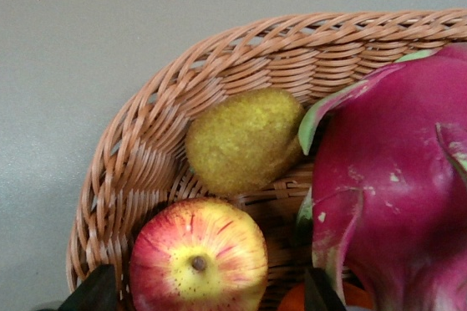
Express the location of the apple relative to the camera as a 3D vector in millimetres, with the axes being x right, y down, z forward.
(-15, 43, 151)
